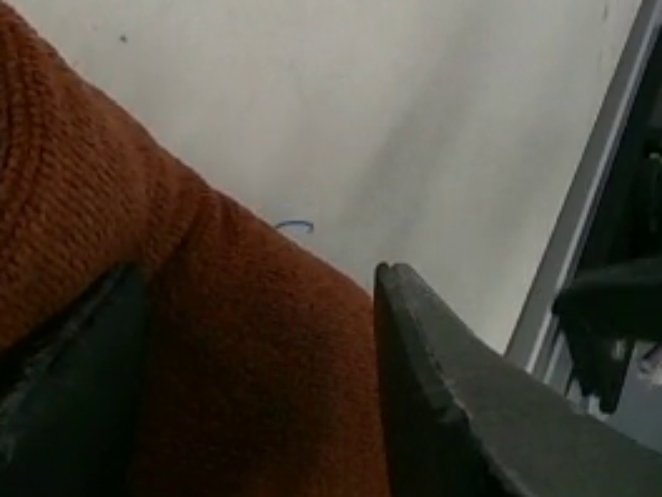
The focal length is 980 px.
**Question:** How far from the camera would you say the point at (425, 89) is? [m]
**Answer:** 0.279m

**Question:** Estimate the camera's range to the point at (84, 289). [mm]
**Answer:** 122mm

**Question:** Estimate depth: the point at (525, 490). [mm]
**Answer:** 70mm

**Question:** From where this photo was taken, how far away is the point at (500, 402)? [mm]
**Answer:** 94mm

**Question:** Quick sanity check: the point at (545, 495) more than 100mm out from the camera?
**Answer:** Nope

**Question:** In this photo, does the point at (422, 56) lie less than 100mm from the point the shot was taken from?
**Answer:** Nope

